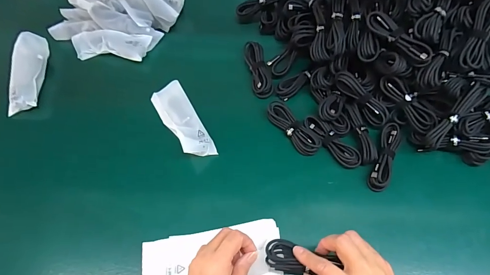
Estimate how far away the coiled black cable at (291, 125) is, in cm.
48.2
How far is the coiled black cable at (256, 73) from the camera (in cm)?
53.1
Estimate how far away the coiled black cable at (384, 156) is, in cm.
45.8
